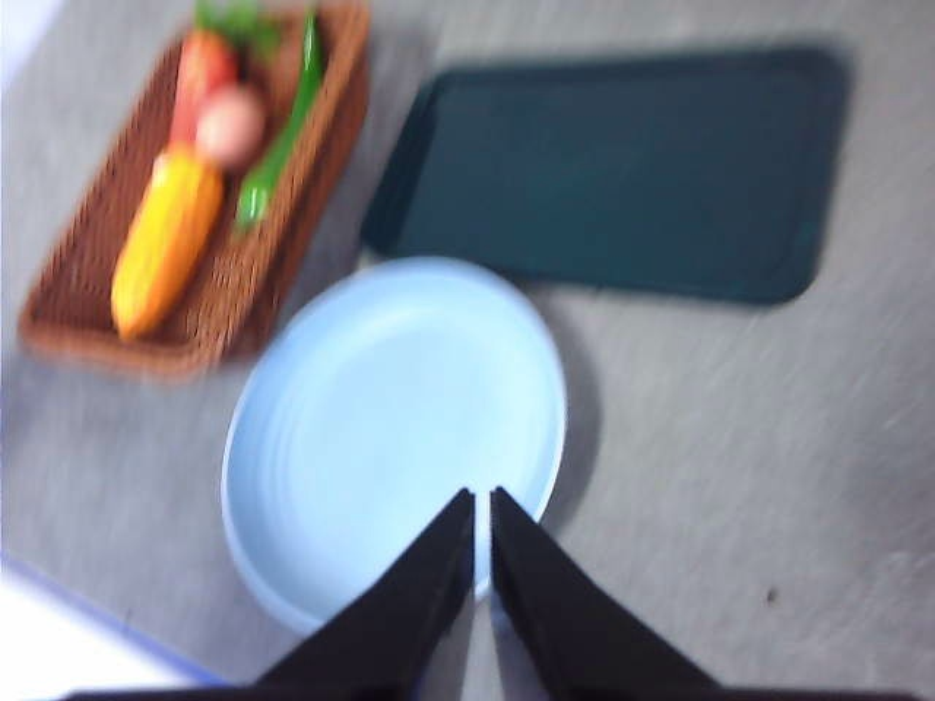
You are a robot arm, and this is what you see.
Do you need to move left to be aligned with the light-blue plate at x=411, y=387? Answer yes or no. Yes
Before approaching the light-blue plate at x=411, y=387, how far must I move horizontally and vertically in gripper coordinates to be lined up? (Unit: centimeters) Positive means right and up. (-4, -8)
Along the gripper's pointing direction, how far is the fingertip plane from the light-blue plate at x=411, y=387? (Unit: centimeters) 24
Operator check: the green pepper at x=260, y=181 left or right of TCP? left
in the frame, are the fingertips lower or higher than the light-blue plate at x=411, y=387 Lower
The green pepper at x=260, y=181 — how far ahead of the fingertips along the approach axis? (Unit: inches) 13
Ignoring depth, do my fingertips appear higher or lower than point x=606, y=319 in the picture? Lower
